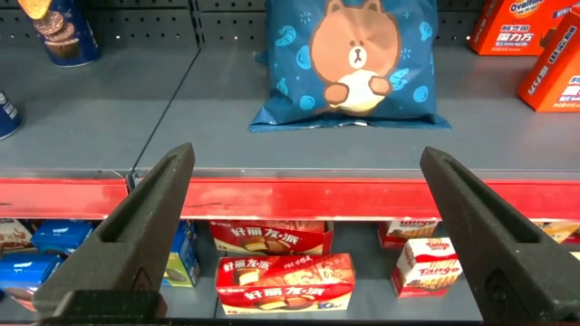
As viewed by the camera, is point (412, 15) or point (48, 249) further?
point (48, 249)

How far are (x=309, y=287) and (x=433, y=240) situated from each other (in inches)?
10.06

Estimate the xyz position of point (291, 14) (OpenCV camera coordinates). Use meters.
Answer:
(0.004, -0.151, 0.301)

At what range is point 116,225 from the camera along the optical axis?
0.080m

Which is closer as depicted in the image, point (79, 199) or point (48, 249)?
point (79, 199)

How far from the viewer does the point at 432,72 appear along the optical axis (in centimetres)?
33.3

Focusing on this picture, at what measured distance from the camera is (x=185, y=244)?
590 mm

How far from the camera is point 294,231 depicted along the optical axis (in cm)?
59.1

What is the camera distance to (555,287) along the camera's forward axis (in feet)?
0.214

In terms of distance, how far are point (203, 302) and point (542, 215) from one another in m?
0.570

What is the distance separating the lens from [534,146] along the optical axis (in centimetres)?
31.1

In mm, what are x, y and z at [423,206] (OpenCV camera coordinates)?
(136, 45, 294)

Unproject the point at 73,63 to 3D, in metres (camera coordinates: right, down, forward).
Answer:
(-0.315, -0.146, 0.435)

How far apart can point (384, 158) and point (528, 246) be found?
8.85 inches

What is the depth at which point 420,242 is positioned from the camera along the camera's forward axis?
1.823 feet

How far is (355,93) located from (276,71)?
9.0 cm

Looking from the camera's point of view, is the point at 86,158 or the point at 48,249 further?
the point at 48,249

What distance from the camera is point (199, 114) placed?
1.147 ft

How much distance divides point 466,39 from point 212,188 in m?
0.504

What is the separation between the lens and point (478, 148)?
1.013 ft

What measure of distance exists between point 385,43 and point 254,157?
0.191 m
